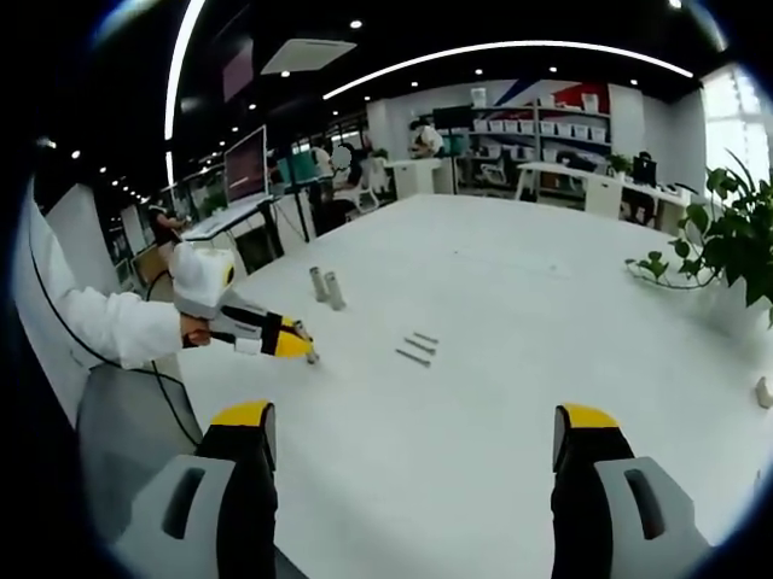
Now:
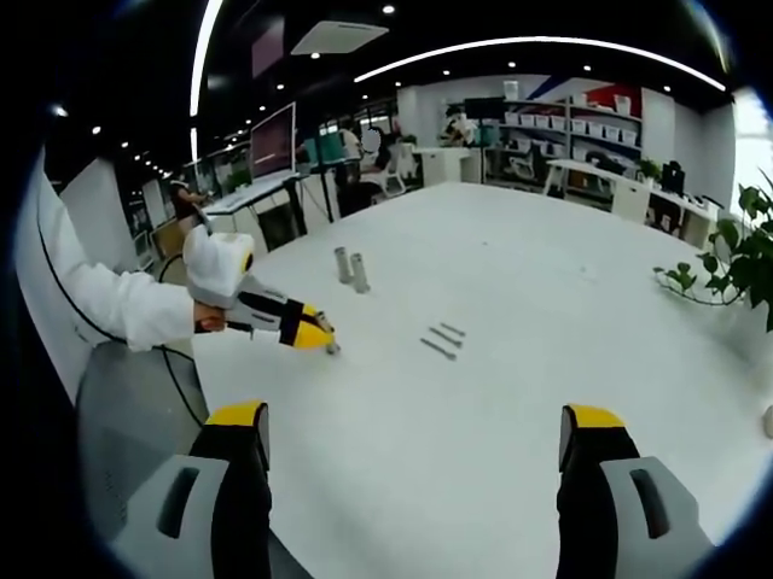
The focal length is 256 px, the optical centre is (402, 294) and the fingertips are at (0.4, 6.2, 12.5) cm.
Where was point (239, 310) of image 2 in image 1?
[222, 321]
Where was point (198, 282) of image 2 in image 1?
[183, 294]
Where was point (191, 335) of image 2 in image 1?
[179, 350]
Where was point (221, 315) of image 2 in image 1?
[206, 326]
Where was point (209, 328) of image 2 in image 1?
[196, 342]
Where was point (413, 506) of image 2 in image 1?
[402, 505]
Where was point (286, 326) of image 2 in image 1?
[267, 336]
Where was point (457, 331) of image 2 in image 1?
[430, 339]
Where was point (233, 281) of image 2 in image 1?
[216, 292]
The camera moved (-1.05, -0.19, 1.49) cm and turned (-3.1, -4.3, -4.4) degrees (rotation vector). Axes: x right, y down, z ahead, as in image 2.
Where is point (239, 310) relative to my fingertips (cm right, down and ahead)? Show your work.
Match in image 1: (222, 321)
Lens distortion: too large to triangulate
Estimated depth ≈ 23.4 cm
Right of the camera ≈ -17.5 cm
Down from the camera ≈ 1.7 cm
Offset = (right, down, depth) − fingertips = (-17.5, 1.7, 23.4) − (0.4, 6.2, 12.5) = (-17.9, -4.5, 10.9) cm
Is that point where the fingertips would close? no
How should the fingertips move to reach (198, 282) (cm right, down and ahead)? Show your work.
Match in image 1: (183, 294)
Lens distortion: too large to triangulate
Estimated depth ≈ 19.3 cm
Right of the camera ≈ -20.2 cm
Down from the camera ≈ -1.2 cm
Offset = (right, down, depth) − fingertips = (-20.2, -1.2, 19.3) − (0.4, 6.2, 12.5) = (-20.6, -7.4, 6.8) cm
Is that point where the fingertips would close? no
